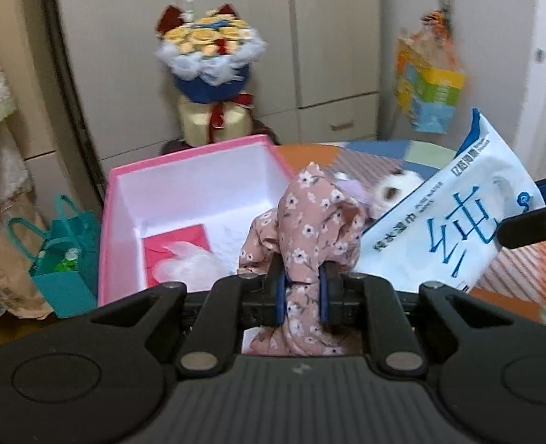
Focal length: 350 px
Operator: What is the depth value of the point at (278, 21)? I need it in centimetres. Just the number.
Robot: 96.3
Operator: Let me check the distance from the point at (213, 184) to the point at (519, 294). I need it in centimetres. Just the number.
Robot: 41.5
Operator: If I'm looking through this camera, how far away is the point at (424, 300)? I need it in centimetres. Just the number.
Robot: 8.9
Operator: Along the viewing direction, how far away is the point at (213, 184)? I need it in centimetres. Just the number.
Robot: 46.1
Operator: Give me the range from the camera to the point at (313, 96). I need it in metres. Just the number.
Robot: 1.166
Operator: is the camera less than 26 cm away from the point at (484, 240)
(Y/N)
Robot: Y
